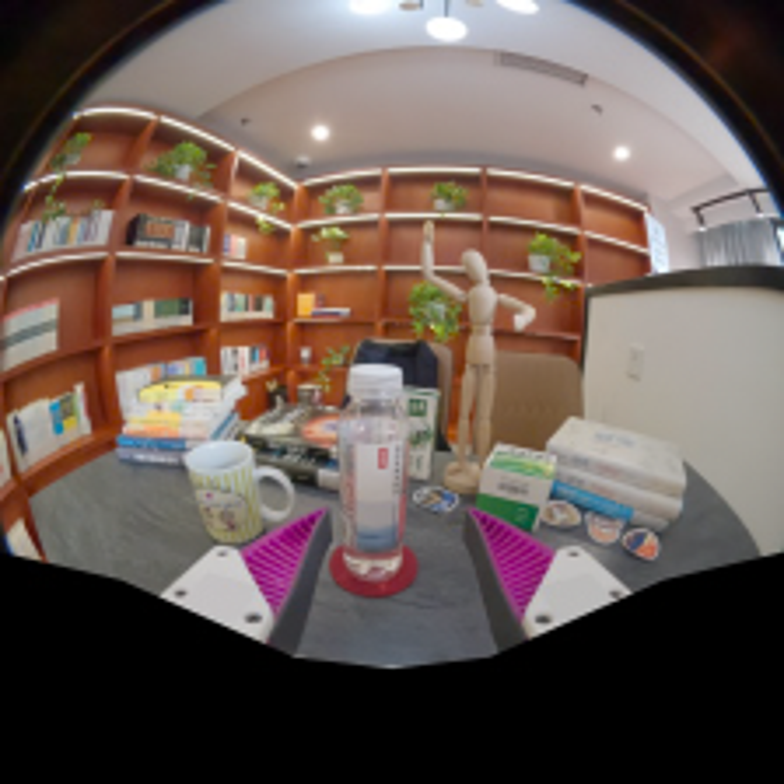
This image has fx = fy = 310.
Estimate depth: the red coaster at pixel [407, 572].
Answer: 255 millimeters
How wide is the jar at pixel [372, 428], for grasping purposes?
Answer: 47 millimeters
Tell me the distance from the viewpoint to the jar at pixel [372, 428].
Answer: 213 millimeters
How far does the cream mug at pixel [225, 474] lie from the point of view of this shot?
Answer: 251 millimeters
